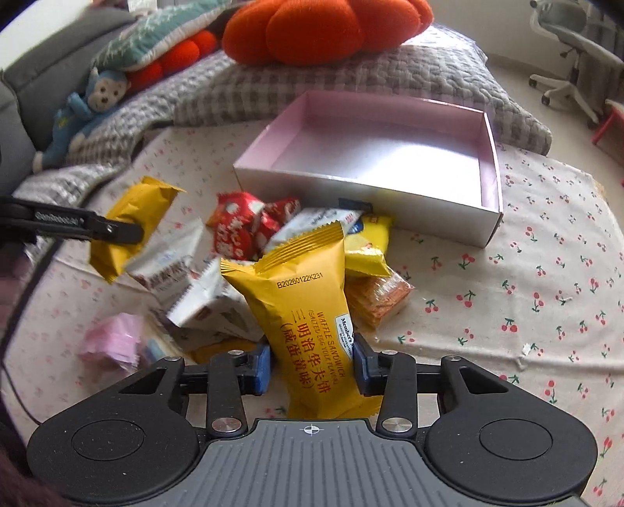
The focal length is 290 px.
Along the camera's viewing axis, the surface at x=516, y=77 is 49.1in out.
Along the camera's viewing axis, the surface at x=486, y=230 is 8.4in out.
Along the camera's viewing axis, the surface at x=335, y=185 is 9.5in out.
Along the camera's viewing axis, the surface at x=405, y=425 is 2.2in out.
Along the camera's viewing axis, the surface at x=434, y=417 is 6.4in out.
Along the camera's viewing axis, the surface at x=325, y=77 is 14.4in out.
